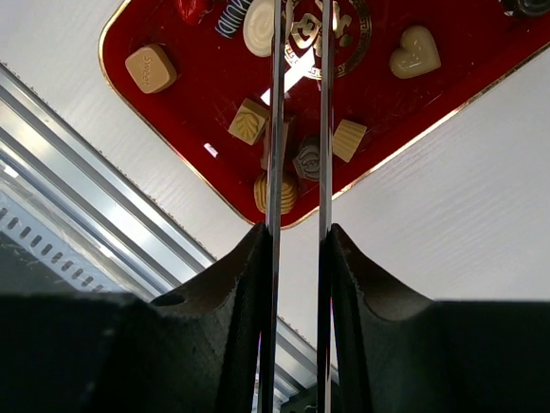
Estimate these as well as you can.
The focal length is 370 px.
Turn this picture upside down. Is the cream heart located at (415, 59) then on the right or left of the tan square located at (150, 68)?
left

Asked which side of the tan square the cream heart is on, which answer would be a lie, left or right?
left

